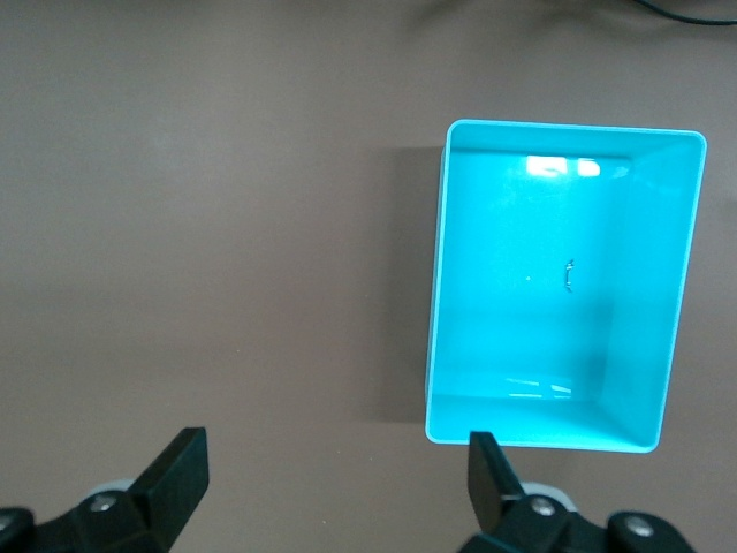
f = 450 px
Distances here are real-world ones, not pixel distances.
Can you measure point x=333, y=210 to point x=686, y=355?

roughly 46.5 cm

What distance is point x=333, y=210 from the camera at?

That's 52.2 cm.

Under 20 cm from the camera, point x=686, y=355?

No.

Range to point x=580, y=47?

Maybe 49.1 cm.

Distance from point x=352, y=415 to point x=113, y=97?

Around 47.0 cm, point to point.

How far away from the viewer does point x=113, y=97 sit?

Point x=113, y=97 sits about 50.7 cm away.

What's the camera's distance to point x=309, y=164?

I'd estimate 51.4 cm.

